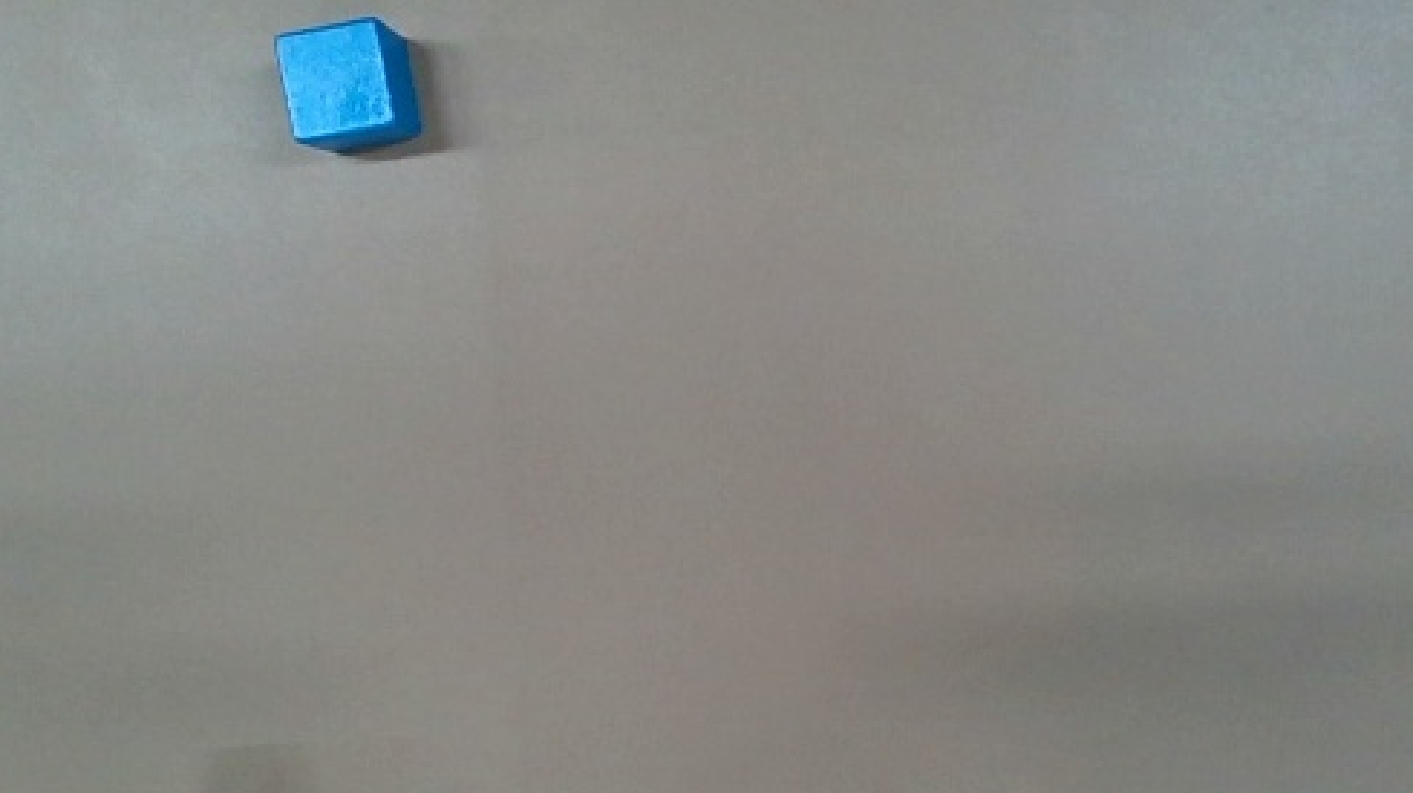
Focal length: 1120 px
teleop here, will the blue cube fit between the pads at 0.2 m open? Yes.
